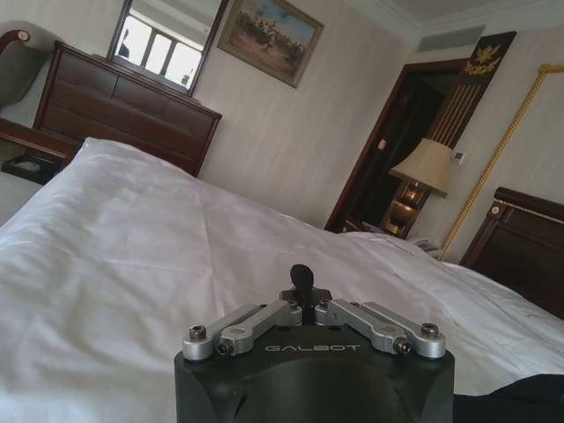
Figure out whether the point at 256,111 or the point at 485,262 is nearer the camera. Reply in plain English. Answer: the point at 485,262
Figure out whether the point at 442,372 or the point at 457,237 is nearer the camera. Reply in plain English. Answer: the point at 442,372
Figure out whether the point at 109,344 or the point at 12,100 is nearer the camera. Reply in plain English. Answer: the point at 109,344
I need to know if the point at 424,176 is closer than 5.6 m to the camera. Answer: yes
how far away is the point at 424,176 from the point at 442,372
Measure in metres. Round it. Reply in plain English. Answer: 2.5 m
